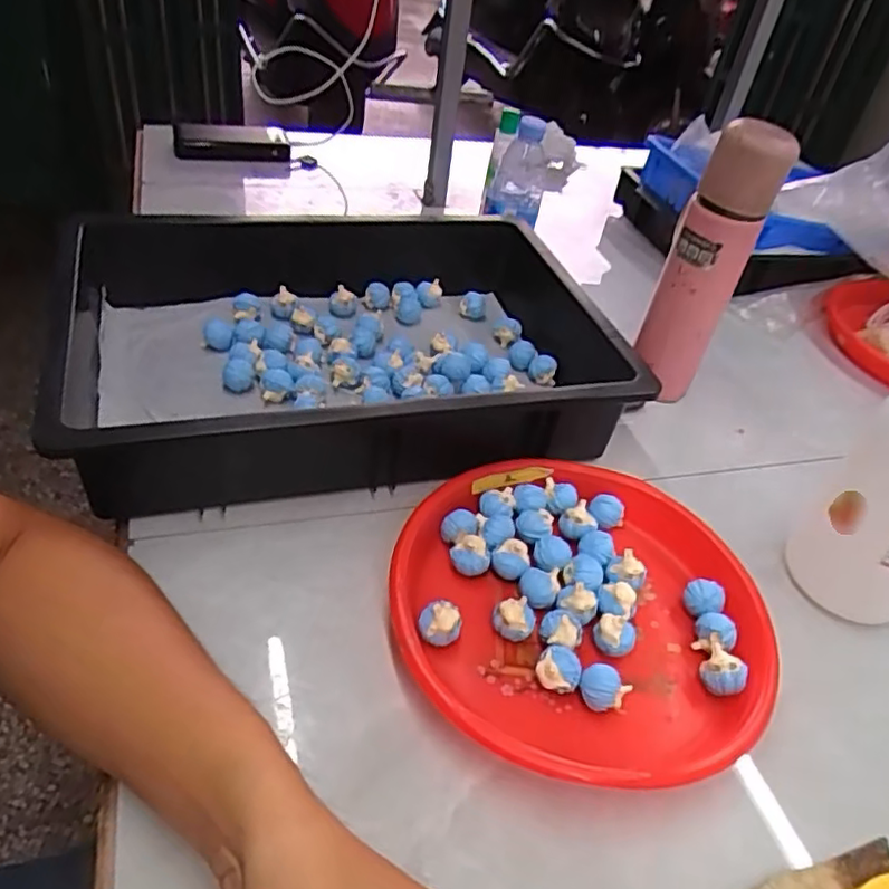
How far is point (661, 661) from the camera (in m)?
0.462
